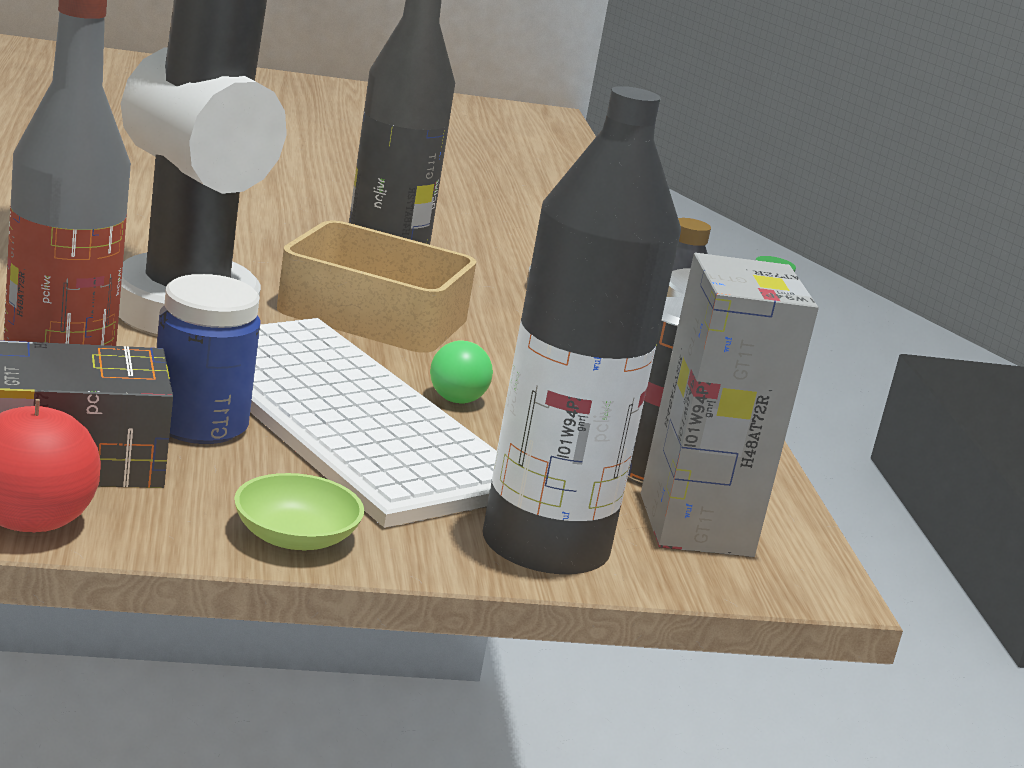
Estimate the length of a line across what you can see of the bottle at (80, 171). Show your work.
Actual size ≈ 7.5 cm
Edges: (12, 168), (129, 174)
Size in pixels = √((129 - 12)² + (174 - 168)²) = 117 px
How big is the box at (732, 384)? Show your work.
Actual size ≈ 20.2 cm
Edges: (696, 550), (760, 261)
Size in pixels = √((760 - 696)² + (550 - 261)²) = 296 px
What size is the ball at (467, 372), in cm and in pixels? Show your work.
Actual size ≈ 4.8 cm
Edges: (430, 372), (492, 372)
Size in pixels = 492 - 430 = 62 px
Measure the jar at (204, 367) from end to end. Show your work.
Actual size ≈ 11.8 cm
Edges: (197, 443), (214, 275)
Size in pixels = √((214 - 197)² + (443 - 275)²) = 169 px
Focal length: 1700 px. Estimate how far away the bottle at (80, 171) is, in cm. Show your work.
Depth = focal length · actual size / size in pixels = 1700 · 7.5 / 117 = 109.0 cm
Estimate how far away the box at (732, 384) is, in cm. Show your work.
Depth = focal length · actual size / size in pixels = 1700 · 20.2 / 296 = 116.0 cm
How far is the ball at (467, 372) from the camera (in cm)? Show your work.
Depth = focal length · actual size / size in pixels = 1700 · 4.8 / 62 = 131.6 cm
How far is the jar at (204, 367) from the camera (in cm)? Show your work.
Depth = focal length · actual size / size in pixels = 1700 · 11.8 / 169 = 118.7 cm
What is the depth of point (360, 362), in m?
1.327
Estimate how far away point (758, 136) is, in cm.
493.0
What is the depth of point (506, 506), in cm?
110.7
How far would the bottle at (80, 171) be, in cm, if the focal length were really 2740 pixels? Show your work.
Depth = focal length · actual size / size in pixels = 2740 · 7.5 / 117 = 175.6 cm
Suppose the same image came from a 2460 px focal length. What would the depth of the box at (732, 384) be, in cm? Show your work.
Depth = focal length · actual size / size in pixels = 2460 · 20.2 / 296 = 167.9 cm
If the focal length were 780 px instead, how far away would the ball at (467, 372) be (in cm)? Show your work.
Depth = focal length · actual size / size in pixels = 780 · 4.8 / 62 = 60.4 cm
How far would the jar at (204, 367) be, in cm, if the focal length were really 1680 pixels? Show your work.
Depth = focal length · actual size / size in pixels = 1680 · 11.8 / 169 = 117.3 cm
